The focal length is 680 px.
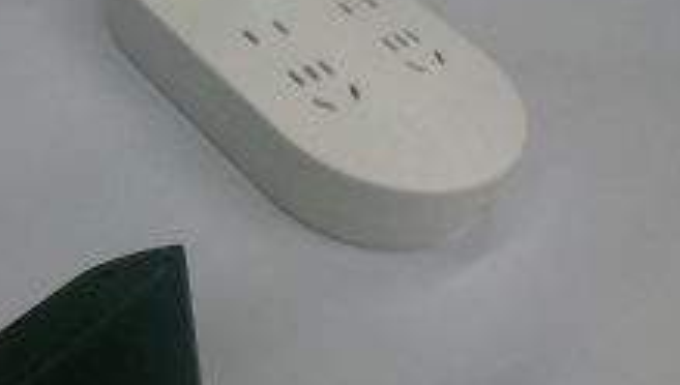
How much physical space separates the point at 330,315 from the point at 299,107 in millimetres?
66

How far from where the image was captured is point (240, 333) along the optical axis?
0.648ft

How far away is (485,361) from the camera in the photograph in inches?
8.03

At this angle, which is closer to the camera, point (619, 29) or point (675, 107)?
point (675, 107)

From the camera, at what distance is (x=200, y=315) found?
0.652 ft

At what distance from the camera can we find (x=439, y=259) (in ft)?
0.75

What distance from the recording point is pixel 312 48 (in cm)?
24.3

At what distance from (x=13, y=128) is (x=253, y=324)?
101 mm

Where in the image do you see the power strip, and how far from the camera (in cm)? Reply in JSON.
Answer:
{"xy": [318, 69], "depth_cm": 23.5}

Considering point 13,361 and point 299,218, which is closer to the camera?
point 13,361

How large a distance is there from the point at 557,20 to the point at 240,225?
0.745 ft

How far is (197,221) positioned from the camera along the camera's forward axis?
0.22 m

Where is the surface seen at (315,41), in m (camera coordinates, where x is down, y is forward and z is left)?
(-0.053, 0.246, 0.008)

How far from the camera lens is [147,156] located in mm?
235

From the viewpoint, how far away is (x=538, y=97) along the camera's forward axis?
0.31 meters

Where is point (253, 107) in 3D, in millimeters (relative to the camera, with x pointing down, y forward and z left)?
(-26, 218, 26)

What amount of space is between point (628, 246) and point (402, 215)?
10.2 centimetres

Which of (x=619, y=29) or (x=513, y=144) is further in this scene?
(x=619, y=29)
